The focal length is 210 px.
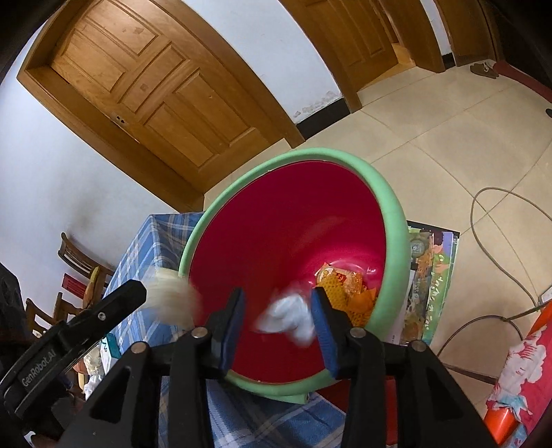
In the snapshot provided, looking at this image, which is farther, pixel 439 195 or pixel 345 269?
pixel 439 195

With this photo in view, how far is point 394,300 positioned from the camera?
4.09 inches

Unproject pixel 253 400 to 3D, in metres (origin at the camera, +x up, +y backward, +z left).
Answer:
(-0.148, -0.152, 0.021)

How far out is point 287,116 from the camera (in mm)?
1052

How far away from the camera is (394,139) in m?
0.81

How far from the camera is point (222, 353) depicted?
0.227 ft

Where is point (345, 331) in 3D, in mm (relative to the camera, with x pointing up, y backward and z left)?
(-38, -79, -29)

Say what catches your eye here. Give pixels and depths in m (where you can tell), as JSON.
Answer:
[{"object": "cable", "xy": [472, 213]}, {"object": "clear plastic bag", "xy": [290, 319]}, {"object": "printed sheet", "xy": [436, 276], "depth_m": 0.287}]

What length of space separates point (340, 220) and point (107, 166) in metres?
1.43

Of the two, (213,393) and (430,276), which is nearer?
(213,393)

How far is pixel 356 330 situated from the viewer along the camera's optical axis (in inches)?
3.00

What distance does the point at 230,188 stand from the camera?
0.848 ft

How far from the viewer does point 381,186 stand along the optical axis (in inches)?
5.09

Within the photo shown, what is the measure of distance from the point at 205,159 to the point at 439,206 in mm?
1429

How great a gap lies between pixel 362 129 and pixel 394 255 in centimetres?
111.8

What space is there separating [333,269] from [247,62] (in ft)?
3.46

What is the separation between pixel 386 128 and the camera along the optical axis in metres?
0.87

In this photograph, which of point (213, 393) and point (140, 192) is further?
point (140, 192)
